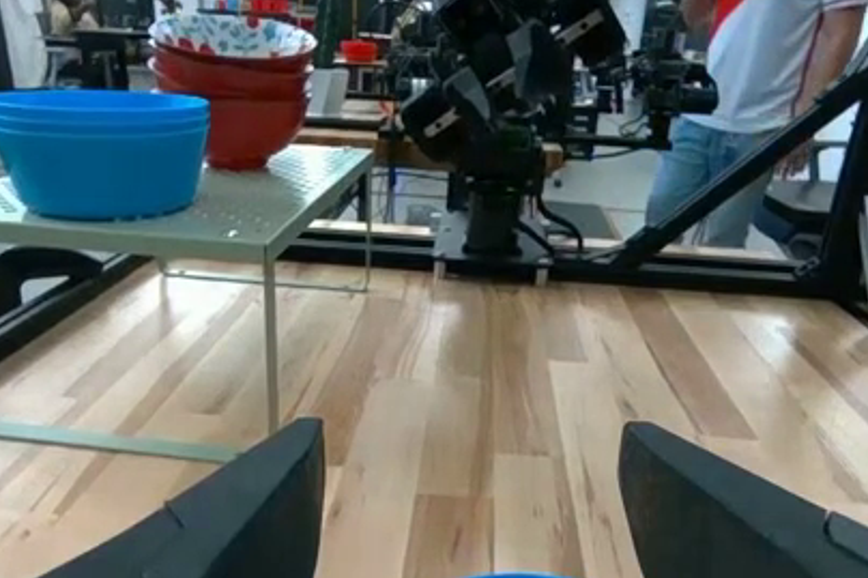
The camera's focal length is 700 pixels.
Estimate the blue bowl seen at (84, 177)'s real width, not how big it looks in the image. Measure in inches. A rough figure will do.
About 2 inches.
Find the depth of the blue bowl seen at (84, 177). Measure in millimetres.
About 358 millimetres from the camera.
